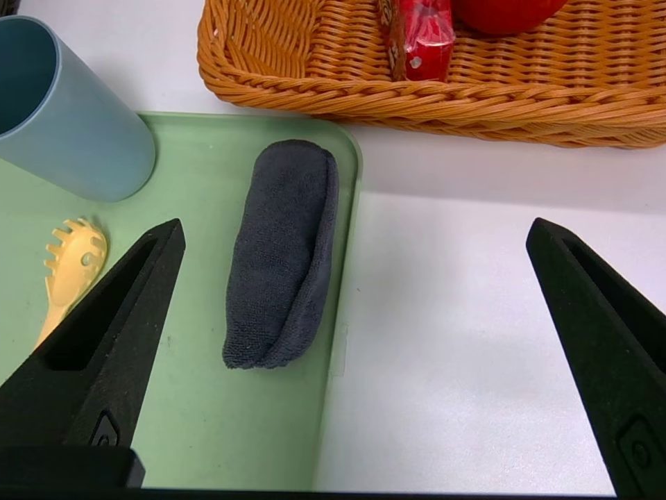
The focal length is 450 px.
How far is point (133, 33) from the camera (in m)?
0.362
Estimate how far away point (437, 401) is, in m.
0.252
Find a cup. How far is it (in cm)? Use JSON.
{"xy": [40, 118], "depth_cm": 21.4}
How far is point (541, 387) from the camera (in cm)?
24.6
